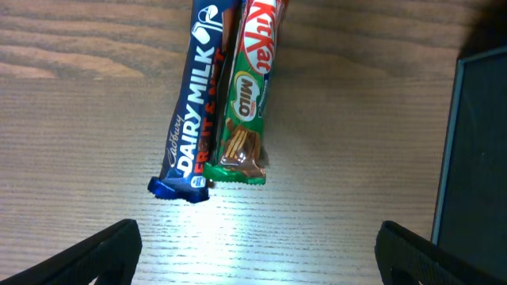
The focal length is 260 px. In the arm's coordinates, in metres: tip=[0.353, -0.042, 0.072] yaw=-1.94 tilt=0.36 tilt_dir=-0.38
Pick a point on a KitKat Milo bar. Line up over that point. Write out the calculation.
KitKat Milo bar: pixel (234, 166)
Where the gripper would land: (253, 188)
Error right in the image ~ -0.012 m
Error up in the image ~ 0.014 m
Image right, in the arm's axes = (cos(yaw), sin(yaw)) = (cos(-1.94), sin(-1.94)) = (-0.361, -0.933)
Image up, in the arm's axes = (-sin(yaw), cos(yaw)) = (0.933, -0.361)
Move = error right * image right + error up * image up = -0.012 * (-0.361, -0.933) + 0.014 * (0.933, -0.361) = (0.017, 0.006) m
Goal = tip + move = (0.353, -0.042) + (0.017, 0.006) = (0.370, -0.036) m
Distance to move = sqrt(0.017**2 + 0.006**2) = 0.018 m
Already lined up (within 0.02 m)? 0.018 < 0.02, so yes
